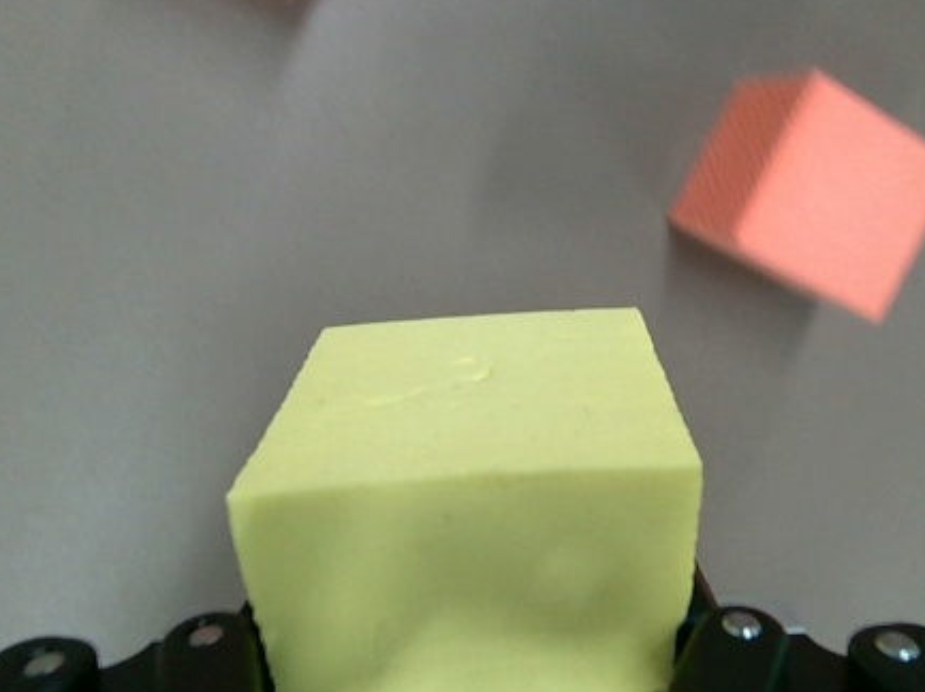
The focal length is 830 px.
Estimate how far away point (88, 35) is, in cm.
27.0
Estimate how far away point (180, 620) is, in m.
0.30
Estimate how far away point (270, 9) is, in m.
0.28
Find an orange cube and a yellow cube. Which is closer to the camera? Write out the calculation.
Orange cube: at (812, 191), depth ≈ 26.9 cm
Yellow cube: at (479, 562), depth ≈ 10.6 cm
Depths: 10.6 < 26.9
Closer to the camera: yellow cube
